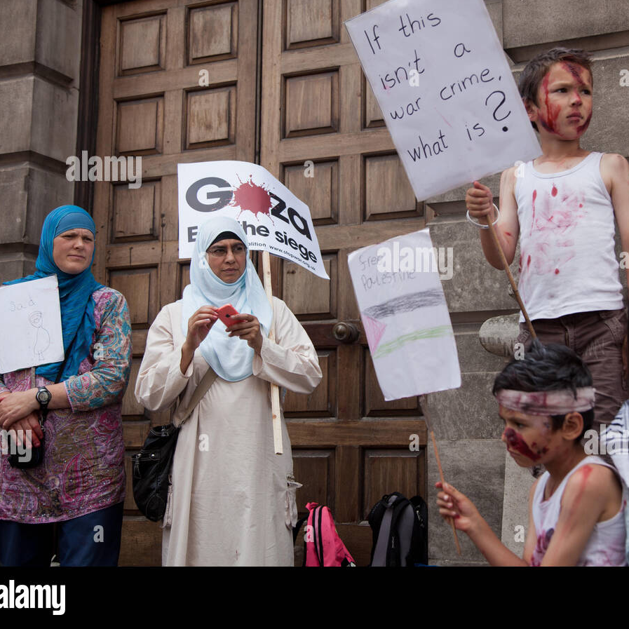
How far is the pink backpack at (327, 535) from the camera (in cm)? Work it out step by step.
Edge pixels: (314, 502), (314, 567)
True size ≈ 32.6 cm
Size in pixels = 567 - 502 = 65 px
Focal length ≈ 840 px
Distance = focal length * true size / size in pixels = 840 * 32.6 / 65 = 421.3 cm
